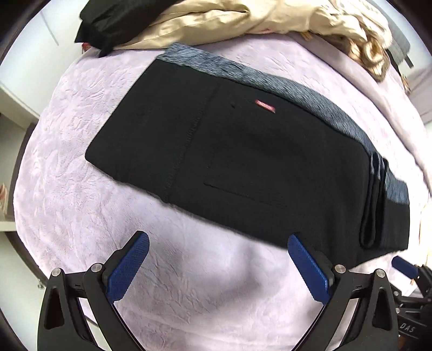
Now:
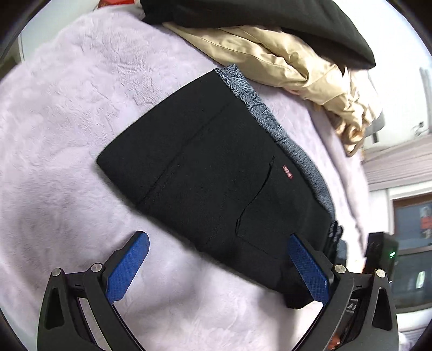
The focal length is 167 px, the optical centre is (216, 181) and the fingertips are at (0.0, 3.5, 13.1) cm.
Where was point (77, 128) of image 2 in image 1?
[76, 146]
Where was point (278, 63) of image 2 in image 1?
[210, 17]
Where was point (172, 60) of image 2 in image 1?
[125, 71]
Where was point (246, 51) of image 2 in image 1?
[179, 26]
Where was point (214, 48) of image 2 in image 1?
[157, 41]
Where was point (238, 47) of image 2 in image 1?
[173, 27]
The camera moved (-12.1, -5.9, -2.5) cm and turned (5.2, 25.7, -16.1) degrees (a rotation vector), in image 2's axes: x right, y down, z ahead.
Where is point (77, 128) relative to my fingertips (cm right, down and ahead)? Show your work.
Match in image 1: (76, 146)
Lens distortion: too large to triangulate
Depth by eye ≈ 11.4 cm
Right of the camera ≈ -13.5 cm
Down from the camera ≈ -5.2 cm
From the fingertips = (right, down, depth) - fingertips = (-13.5, -5.2, 11.4) - (0.0, 3.5, 13.1) = (-13.5, -8.7, -1.7) cm
Between the fingers? no
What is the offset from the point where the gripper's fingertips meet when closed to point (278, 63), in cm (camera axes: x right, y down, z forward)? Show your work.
Match in image 1: (210, 17)
Lens distortion: large, but it has little effect on this depth
With the camera's turn undone = (210, 17) rotated by (-5.2, -25.7, 16.1) degrees = (179, 31)
Parallax in x = 179 - 278 = -99 px
Pixels from centre = 179 - 216 = -37 px
Depth = (focal length × move right - pixels from centre × move ahead) / parallax = (167 × (-12.1) - (-37) × (-2.5)) / (-99) = (-2020.7 - 92.5) / (-99) = -2113.2 / (-99) = 21.3 cm
Right of the camera ≈ 10.4 cm
Down from the camera ≈ -19.8 cm
From the fingertips = (right, down, depth) - fingertips = (10.4, -19.8, 21.3) - (0.0, 3.5, 13.1) = (10.4, -23.3, 8.2) cm
Between the fingers? no
